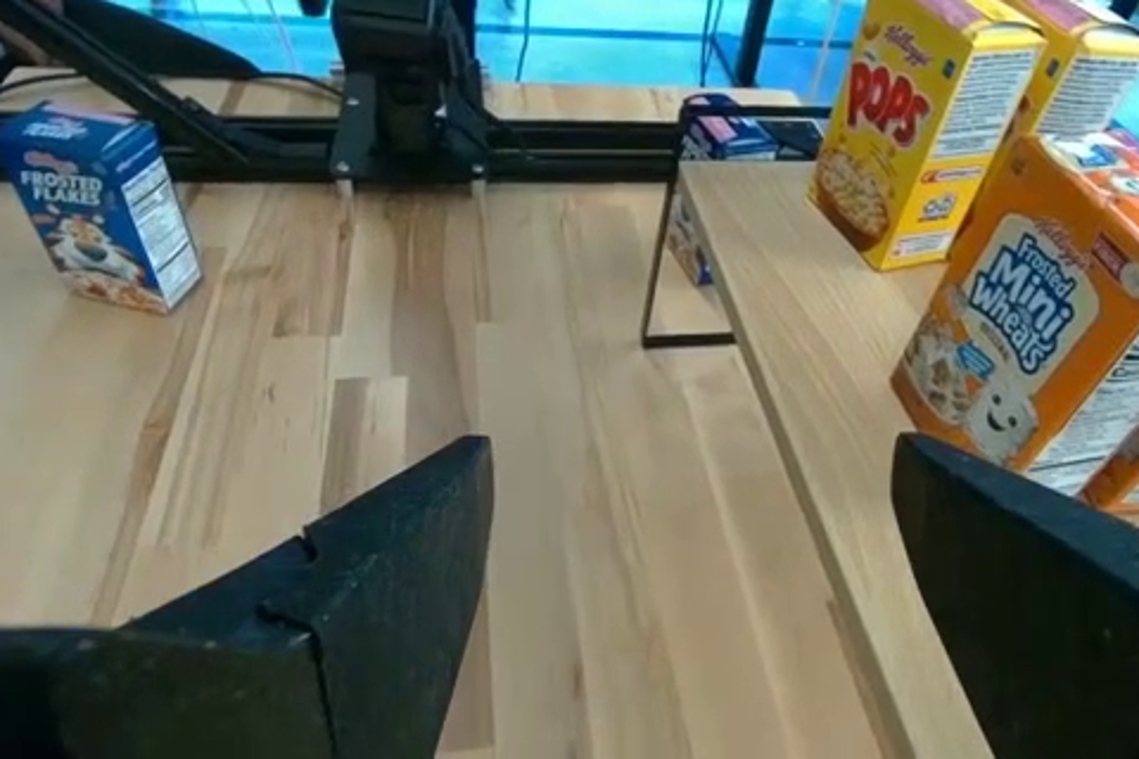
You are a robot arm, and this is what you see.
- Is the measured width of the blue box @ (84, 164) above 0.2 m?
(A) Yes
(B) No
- B
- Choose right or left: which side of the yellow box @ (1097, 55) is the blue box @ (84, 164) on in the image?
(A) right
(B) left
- B
